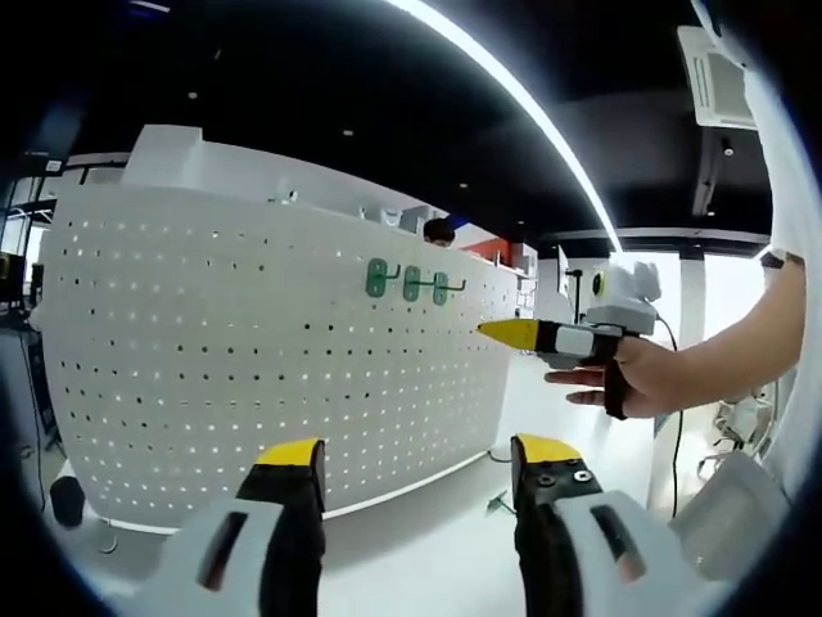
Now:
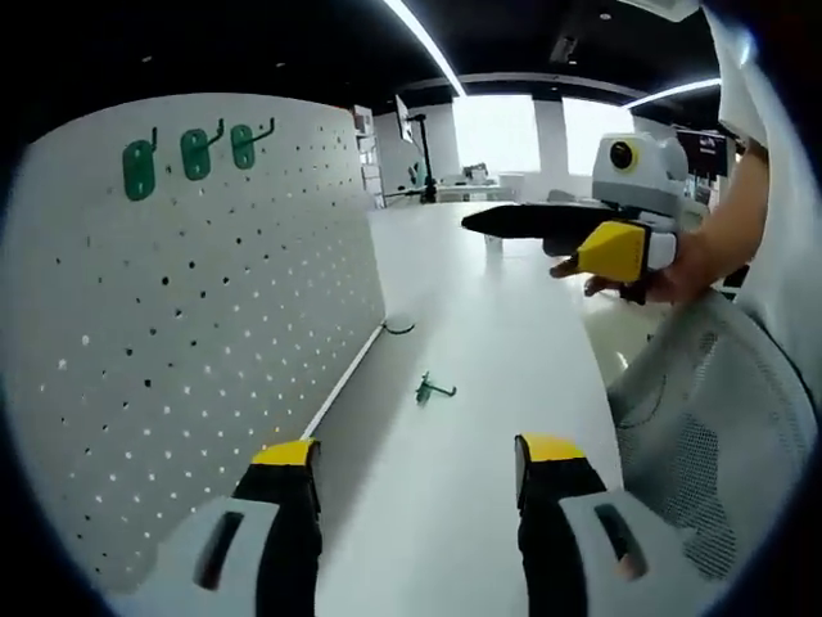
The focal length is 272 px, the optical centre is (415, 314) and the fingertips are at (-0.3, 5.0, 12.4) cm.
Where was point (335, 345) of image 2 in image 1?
[437, 451]
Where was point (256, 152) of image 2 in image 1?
[447, 296]
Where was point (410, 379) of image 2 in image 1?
[488, 494]
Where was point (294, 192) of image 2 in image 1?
[464, 330]
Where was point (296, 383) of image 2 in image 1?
[395, 461]
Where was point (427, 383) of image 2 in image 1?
[500, 499]
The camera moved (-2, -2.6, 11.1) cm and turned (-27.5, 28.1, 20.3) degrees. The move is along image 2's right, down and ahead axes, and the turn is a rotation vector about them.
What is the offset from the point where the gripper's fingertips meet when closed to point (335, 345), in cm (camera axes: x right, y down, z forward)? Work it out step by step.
Same point in image 1: (437, 451)
Lens distortion: too large to triangulate
Depth: about 34.9 cm
Right of the camera: about -10.5 cm
Down from the camera: about 4.1 cm
Offset = (right, down, depth) - fingertips = (-10.5, 4.1, 34.9) - (-0.3, 5.0, 12.4) = (-10.2, -0.9, 22.5) cm
Would closing now pinch that exact spot? no
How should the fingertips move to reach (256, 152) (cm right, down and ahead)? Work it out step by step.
Same point in image 1: (447, 296)
Lens distortion: too large to triangulate
Depth: about 18.6 cm
Right of the camera: about -14.6 cm
Down from the camera: about -14.9 cm
Offset = (right, down, depth) - fingertips = (-14.6, -14.9, 18.6) - (-0.3, 5.0, 12.4) = (-14.3, -19.9, 6.2) cm
Would closing now pinch that exact spot? no
